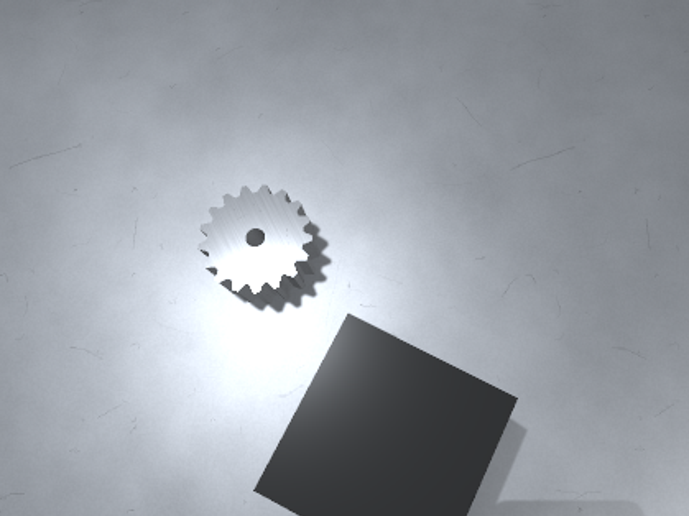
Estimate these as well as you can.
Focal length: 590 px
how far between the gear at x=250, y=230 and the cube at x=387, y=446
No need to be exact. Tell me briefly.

That's roughly 9 cm.

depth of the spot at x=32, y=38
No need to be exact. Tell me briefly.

Approximately 25 cm.

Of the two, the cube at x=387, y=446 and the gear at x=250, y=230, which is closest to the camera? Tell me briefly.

The cube sits closer.

